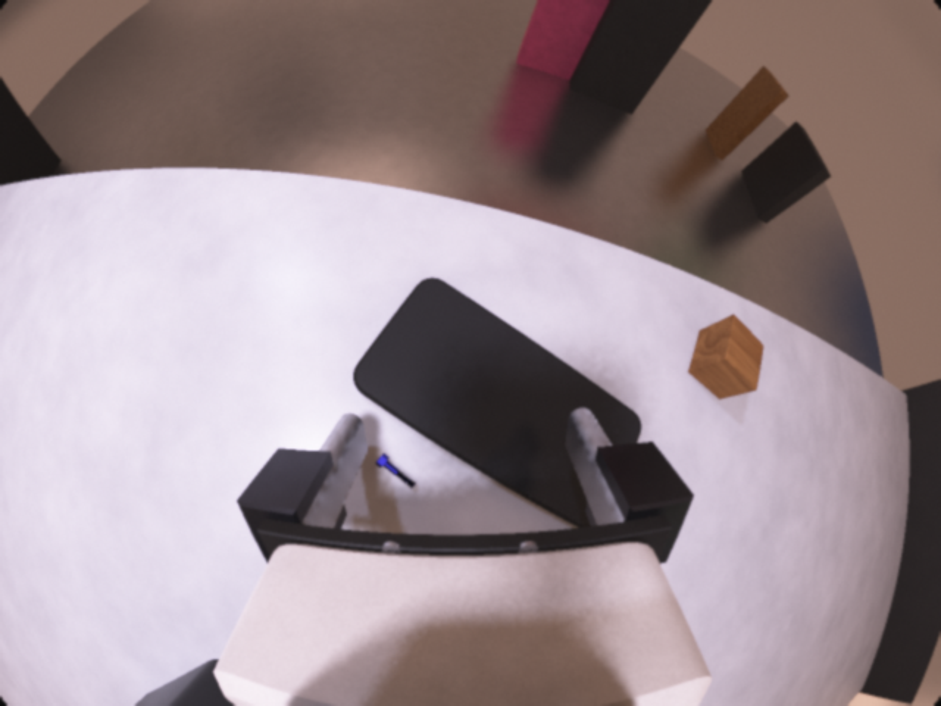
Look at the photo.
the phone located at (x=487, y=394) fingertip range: 32 millimetres
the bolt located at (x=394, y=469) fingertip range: 42 millimetres
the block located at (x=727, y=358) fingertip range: 166 millimetres
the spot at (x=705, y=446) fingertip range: 175 millimetres
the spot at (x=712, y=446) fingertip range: 183 millimetres
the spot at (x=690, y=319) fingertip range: 192 millimetres
